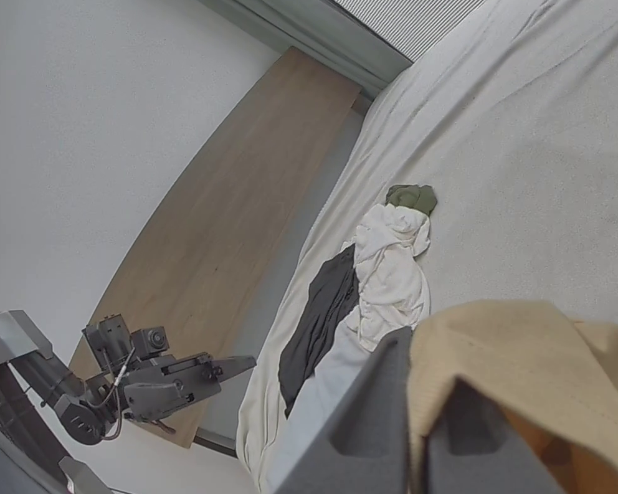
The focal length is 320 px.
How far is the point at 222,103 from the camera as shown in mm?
1246

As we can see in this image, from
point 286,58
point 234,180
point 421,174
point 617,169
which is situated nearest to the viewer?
point 617,169

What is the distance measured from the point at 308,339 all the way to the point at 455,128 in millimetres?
487

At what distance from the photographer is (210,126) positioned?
121.0 cm

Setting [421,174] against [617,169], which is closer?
[617,169]

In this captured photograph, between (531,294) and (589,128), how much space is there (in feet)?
0.648

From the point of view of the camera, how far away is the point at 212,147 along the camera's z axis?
1128 mm

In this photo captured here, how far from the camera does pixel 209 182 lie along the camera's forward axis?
1.102 meters

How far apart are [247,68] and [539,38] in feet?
4.060

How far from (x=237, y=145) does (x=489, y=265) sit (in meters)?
1.020

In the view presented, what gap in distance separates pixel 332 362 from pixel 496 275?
1.053 feet

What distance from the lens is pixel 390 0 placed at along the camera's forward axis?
1.013m

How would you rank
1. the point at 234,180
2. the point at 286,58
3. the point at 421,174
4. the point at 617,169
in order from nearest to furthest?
the point at 617,169 < the point at 421,174 < the point at 234,180 < the point at 286,58

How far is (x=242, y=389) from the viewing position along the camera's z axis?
40.59 inches

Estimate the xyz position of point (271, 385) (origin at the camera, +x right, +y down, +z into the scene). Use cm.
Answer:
(-10.3, 34.0, 82.1)

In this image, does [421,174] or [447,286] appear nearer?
[447,286]

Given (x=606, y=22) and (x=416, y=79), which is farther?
(x=416, y=79)

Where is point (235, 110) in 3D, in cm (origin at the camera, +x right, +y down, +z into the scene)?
(-29.8, -49.5, 118.4)

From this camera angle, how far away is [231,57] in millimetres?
1303

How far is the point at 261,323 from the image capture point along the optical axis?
3.484 feet

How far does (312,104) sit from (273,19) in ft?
1.372

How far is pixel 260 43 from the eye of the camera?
1373 mm

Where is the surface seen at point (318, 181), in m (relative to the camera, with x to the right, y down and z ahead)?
(0.031, -0.253, 1.274)
